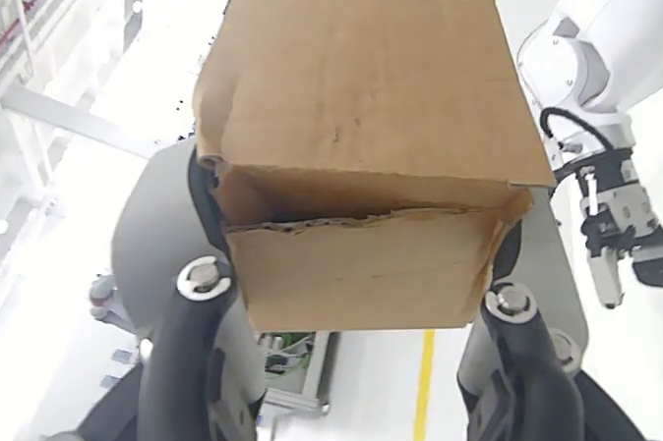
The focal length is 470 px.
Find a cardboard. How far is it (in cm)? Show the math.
Location: (368, 137)
Edges: (199, 158), (544, 154)
Apparent size = √((544 - 199)² + (158 - 154)²) = 345 px
Real size ≈ 7.4 cm
Distance = focal length × real size / apparent size = 470 × 7.4 / 345 = 10.1 cm
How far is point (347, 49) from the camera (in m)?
0.125
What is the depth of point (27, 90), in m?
6.521
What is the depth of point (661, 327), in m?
0.586
